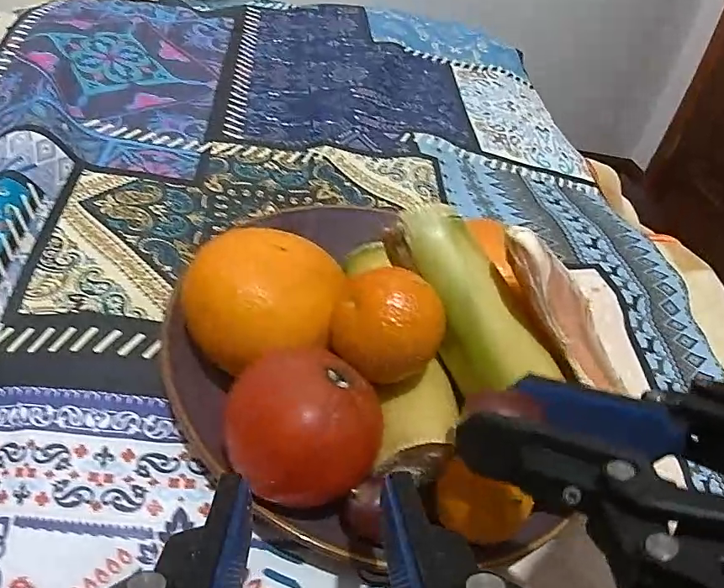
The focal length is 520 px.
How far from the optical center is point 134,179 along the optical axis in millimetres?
280

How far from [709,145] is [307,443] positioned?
2.166m

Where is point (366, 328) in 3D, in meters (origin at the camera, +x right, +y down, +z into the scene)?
(0.001, 0.010, 0.155)

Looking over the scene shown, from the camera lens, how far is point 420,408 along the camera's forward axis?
0.165 metres

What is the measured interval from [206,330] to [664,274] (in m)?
0.325

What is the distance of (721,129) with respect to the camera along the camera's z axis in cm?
158.7

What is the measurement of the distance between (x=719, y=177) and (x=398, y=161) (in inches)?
74.92

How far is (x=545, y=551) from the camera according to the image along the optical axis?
172 millimetres

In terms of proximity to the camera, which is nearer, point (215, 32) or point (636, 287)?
point (636, 287)

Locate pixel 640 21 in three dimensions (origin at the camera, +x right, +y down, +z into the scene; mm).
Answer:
(1028, -1026, 1506)

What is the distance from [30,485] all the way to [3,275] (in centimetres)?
10.5

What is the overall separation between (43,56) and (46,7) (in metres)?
0.128

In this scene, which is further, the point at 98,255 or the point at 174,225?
the point at 174,225

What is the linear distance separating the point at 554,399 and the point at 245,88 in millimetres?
349

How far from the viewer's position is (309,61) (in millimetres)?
438

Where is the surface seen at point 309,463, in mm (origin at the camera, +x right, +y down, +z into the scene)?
(-14, 45, 133)

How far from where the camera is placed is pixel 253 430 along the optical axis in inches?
5.26

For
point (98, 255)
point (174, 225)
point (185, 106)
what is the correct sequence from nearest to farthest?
1. point (98, 255)
2. point (174, 225)
3. point (185, 106)

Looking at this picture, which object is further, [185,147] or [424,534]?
[185,147]

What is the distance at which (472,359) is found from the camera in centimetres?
17.2

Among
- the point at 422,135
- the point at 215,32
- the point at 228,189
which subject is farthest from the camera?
the point at 215,32

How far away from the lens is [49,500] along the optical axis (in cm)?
13.8

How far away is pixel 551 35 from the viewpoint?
1.463 metres
